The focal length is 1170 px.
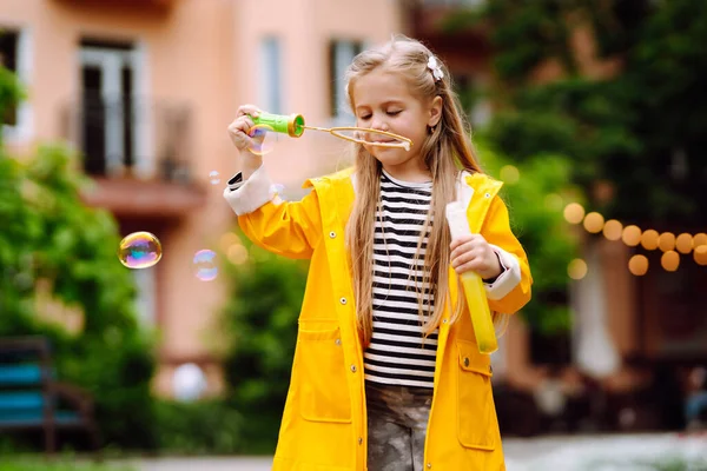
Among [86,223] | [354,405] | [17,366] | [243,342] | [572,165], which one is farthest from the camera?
[572,165]

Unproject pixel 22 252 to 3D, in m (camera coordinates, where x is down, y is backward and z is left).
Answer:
(0.11, -7.66, 2.16)

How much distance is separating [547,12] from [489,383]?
15.3m

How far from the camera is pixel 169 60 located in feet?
55.2

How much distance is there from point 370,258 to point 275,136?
0.50 metres

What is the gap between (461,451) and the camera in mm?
3271

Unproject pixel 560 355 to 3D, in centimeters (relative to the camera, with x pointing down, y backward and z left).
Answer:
(206, -2023, -357)

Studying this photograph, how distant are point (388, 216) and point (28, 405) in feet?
24.2

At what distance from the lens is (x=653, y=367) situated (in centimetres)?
1833

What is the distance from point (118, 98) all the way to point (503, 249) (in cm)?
1348

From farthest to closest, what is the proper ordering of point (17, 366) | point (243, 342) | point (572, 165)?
point (572, 165) > point (243, 342) > point (17, 366)

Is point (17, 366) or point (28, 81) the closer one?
point (17, 366)

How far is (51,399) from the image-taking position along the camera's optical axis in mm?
9992

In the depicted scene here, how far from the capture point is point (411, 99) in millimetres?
3479

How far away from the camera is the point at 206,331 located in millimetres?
13984

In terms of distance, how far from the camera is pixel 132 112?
16219mm

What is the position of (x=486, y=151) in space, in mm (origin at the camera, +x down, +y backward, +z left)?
(-1045, -14547, -1644)

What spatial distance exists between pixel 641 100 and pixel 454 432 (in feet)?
49.2

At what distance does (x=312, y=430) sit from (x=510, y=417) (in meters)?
11.9

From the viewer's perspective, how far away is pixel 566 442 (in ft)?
44.5

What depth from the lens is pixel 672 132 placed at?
17.8 metres

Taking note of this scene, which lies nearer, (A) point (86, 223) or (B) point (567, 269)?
(A) point (86, 223)
